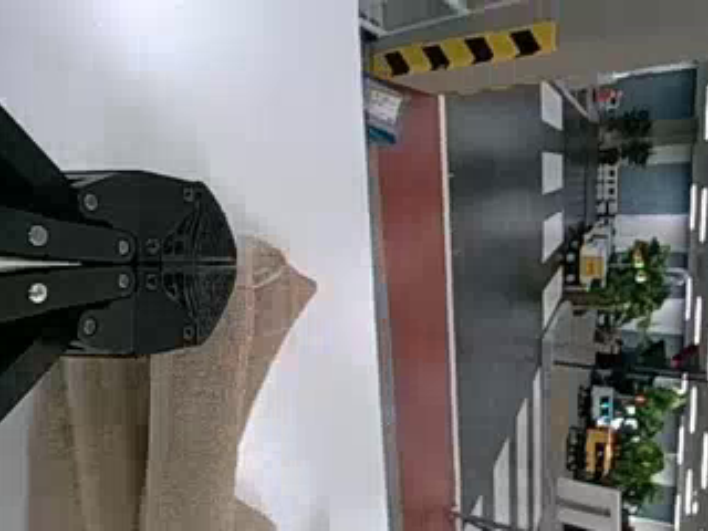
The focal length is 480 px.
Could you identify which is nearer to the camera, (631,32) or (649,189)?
(631,32)

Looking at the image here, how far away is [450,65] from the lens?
2.029m

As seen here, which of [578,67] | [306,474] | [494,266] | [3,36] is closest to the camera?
[3,36]

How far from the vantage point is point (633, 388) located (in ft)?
35.515

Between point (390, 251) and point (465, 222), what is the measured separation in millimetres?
1263

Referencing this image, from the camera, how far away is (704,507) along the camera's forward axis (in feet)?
28.192

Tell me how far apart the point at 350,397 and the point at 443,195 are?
8.575 feet

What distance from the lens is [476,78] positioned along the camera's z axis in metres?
2.338

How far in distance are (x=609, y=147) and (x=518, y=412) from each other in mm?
10622

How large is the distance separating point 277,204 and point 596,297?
866.4 cm

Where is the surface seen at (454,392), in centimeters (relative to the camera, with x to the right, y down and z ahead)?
(71.2, 89.2, 331.1)

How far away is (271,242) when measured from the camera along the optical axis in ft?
1.393

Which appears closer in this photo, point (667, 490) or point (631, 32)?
point (631, 32)

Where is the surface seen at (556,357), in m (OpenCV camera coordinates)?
(2.936, 1.331, 6.692)

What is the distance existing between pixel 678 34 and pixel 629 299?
740.0 cm

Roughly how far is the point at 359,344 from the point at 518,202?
15.938ft

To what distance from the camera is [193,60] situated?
354 millimetres

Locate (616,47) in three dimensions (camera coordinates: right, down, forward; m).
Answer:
(1.059, -0.882, 1.830)

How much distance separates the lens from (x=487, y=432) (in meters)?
4.121

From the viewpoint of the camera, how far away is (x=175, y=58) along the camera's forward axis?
341 mm

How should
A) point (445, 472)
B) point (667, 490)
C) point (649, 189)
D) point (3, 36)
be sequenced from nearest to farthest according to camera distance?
point (3, 36)
point (445, 472)
point (667, 490)
point (649, 189)

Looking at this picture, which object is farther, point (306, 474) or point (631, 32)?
point (631, 32)

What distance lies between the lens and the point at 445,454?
3.189 meters
